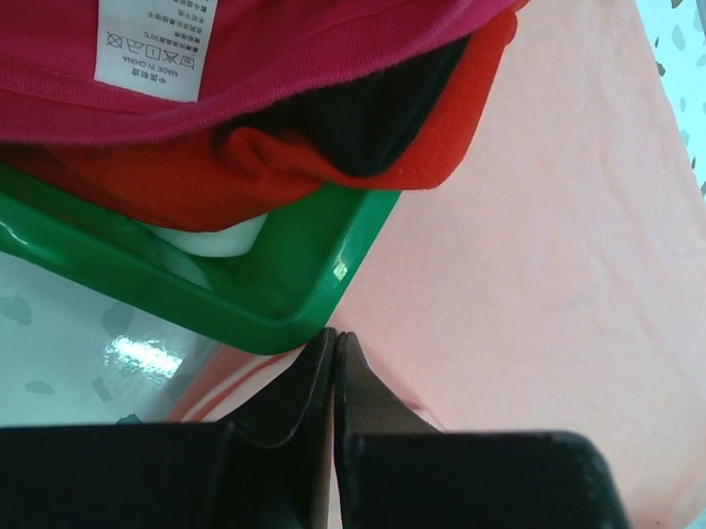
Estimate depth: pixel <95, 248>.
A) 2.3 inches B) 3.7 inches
B

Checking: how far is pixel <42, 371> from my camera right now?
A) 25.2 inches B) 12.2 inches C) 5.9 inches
C

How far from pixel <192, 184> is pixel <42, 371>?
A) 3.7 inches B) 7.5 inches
A

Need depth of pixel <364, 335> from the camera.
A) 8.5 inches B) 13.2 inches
A

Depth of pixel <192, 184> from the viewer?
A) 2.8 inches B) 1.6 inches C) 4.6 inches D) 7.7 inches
C

